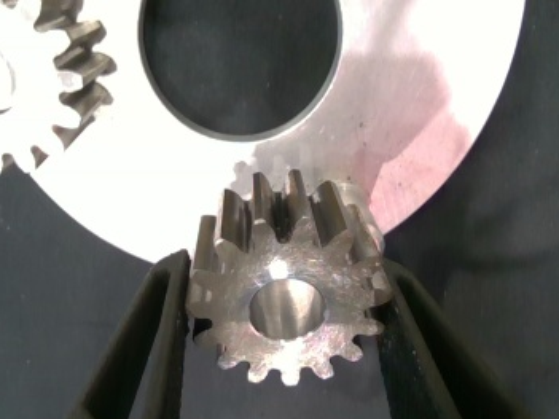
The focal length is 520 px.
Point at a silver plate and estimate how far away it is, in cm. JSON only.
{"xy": [426, 96], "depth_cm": 13.6}
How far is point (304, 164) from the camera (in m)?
0.146
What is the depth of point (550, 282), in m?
0.174
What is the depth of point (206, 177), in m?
0.148
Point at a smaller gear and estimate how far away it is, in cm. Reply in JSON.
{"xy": [284, 303], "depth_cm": 11.0}
